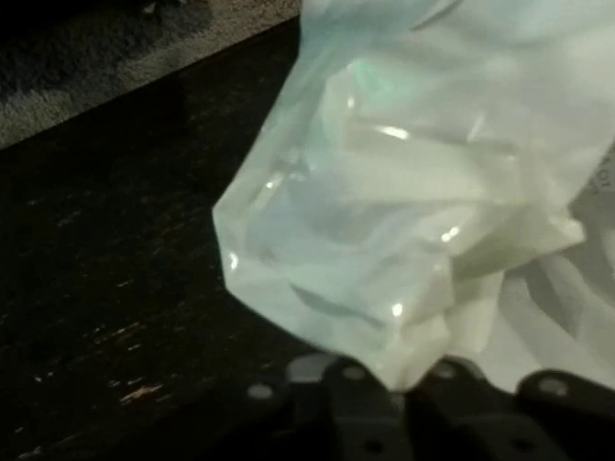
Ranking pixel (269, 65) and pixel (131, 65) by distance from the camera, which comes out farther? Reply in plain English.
Comparing pixel (269, 65) with pixel (131, 65), the object at greater depth is pixel (131, 65).

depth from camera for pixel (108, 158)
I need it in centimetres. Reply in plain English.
The distance from the camera to pixel (108, 158) is 47 cm.

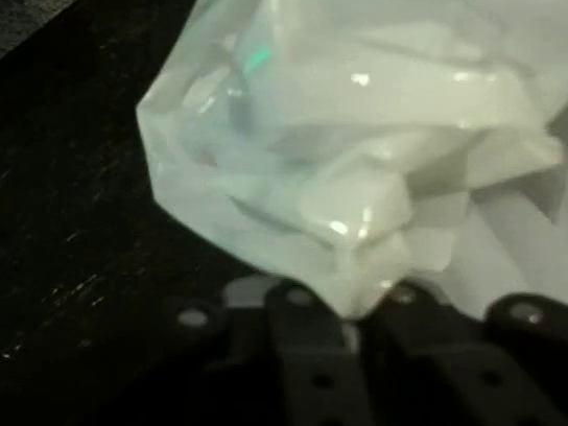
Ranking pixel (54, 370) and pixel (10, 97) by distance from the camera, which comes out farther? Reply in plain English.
Comparing pixel (54, 370) with pixel (10, 97), the object at greater depth is pixel (10, 97).

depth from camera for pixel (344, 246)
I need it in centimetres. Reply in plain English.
The distance from the camera to pixel (344, 246) is 13 cm.

